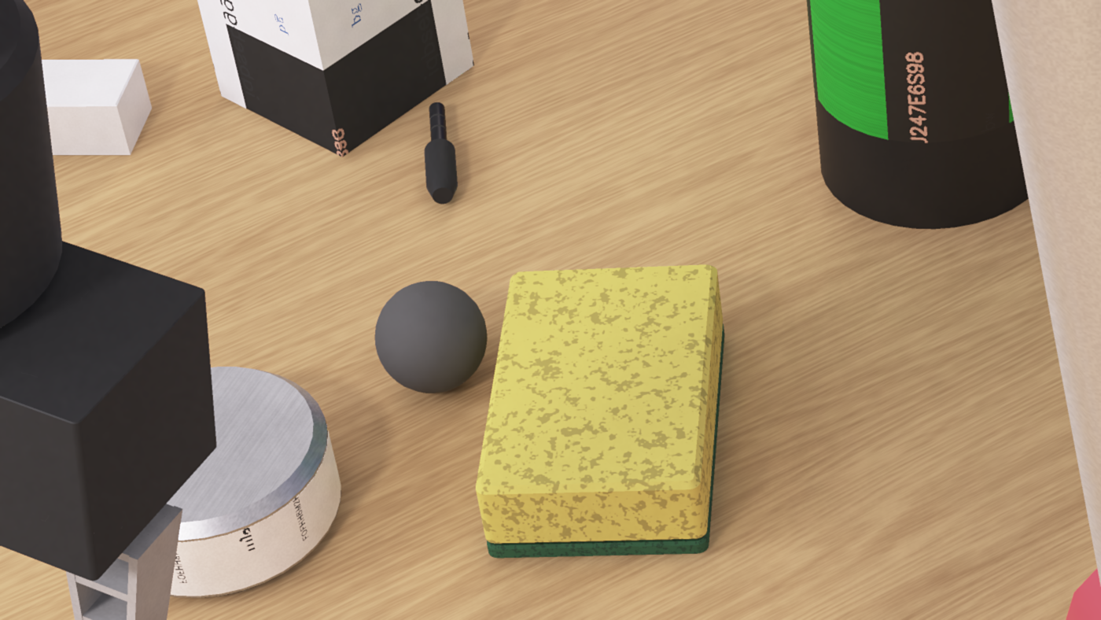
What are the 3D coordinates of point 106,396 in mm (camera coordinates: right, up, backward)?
(-82, -16, -524)

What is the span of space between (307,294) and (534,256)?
0.283 ft

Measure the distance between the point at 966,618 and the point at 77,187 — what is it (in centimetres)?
42.7

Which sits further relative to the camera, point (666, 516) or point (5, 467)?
point (666, 516)

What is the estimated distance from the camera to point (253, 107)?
3.779ft

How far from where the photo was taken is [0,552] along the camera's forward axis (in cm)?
97.2

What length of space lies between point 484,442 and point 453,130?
0.736 feet

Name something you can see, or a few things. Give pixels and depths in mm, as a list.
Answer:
- block [95, 105]: 1129 mm
- ball [431, 337]: 980 mm

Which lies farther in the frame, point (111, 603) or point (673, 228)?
point (673, 228)

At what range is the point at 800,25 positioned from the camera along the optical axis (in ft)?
3.783

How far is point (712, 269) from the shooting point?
989 mm

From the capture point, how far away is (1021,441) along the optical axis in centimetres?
94.9

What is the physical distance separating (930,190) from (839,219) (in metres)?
0.040

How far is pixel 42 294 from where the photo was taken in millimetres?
546

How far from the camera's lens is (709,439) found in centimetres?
94.4

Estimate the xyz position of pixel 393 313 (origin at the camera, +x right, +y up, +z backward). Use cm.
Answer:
(-5.5, -0.1, -98.7)

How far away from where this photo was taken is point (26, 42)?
51.9cm
